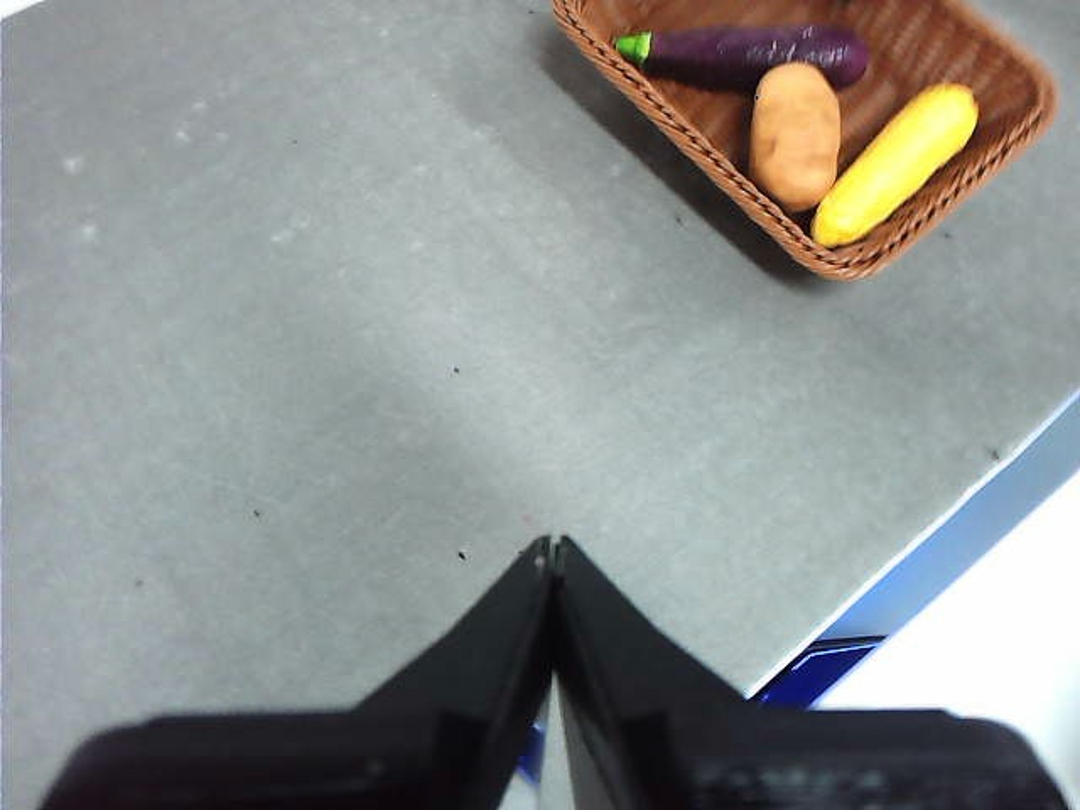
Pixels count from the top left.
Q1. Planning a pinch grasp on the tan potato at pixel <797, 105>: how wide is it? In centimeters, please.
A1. 5.3 cm

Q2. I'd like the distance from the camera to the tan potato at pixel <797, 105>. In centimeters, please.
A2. 48.6 cm

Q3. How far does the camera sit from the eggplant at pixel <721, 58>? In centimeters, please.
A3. 52.7 cm

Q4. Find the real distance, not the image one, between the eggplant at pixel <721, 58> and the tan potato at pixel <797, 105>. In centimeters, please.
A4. 7.4 cm

